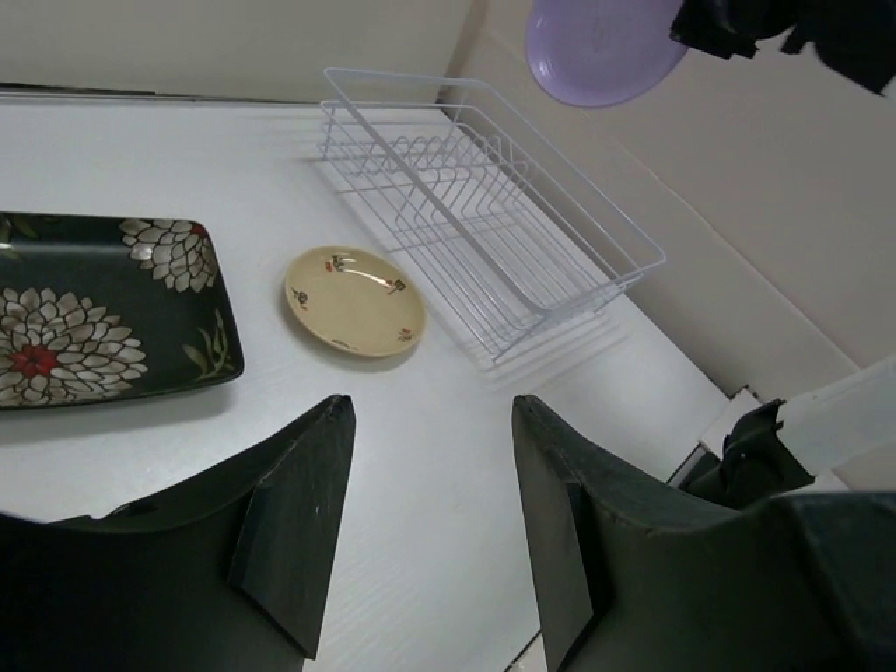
Q: What depth direction, closer to the camera or farther from it, takes the black flowered plate at (116, 307) to the dish rack at (501, 227)?
A: Farther.
Q: Toward which side of the frame must the dish rack at (501, 227) be moved to get to the cream plate at (353, 300)? Say left or right.
A: Left.
Q: Which direction in the image, down or up, should the black flowered plate at (116, 307) be moved toward the round lavender plate at (595, 52)?
A: Up.
Q: Is the cream plate at (353, 300) thinner than 6 centimetres across? Return a boolean.
A: False
Q: Relative to the round lavender plate at (595, 52), tell me if the black flowered plate at (116, 307) is right or left in the image.
A: Left.
Q: From what you can see on screen, is the round lavender plate at (595, 52) up or down from the cream plate at (353, 300)?
A: Up.
